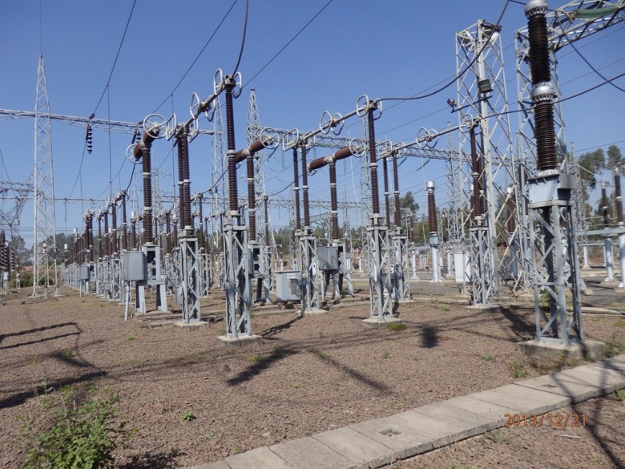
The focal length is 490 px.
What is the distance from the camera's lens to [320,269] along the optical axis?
1856 centimetres

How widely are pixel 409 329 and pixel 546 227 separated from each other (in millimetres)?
5009

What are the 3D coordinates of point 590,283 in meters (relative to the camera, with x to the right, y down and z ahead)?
(14.47, 2.54, 25.38)

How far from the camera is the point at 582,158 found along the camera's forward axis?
5922 centimetres

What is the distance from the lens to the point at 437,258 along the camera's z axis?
1283 inches

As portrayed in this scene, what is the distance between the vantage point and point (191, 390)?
24.3 feet

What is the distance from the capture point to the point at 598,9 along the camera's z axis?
50.3ft

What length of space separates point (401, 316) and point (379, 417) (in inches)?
368

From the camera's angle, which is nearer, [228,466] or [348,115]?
[228,466]

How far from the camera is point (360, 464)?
4.46 meters

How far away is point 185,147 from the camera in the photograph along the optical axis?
15.8 meters

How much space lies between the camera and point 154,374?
8.49 metres

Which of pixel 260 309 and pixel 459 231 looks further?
pixel 459 231

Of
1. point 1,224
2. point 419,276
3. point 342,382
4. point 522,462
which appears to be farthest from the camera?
point 1,224

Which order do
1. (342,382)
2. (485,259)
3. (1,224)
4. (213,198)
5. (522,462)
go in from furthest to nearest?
(1,224)
(213,198)
(485,259)
(342,382)
(522,462)

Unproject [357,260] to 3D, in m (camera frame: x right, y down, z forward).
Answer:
(6.58, 3.85, 71.00)

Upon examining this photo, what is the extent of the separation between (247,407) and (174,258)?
2345 centimetres

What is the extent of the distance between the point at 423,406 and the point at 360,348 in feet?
13.4

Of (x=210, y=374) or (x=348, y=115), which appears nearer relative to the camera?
(x=210, y=374)

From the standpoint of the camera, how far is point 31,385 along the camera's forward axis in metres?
8.06

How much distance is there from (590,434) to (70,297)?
37.1 meters

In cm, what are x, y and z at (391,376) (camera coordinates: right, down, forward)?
(126, 226, 777)

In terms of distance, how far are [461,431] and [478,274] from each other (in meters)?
11.2
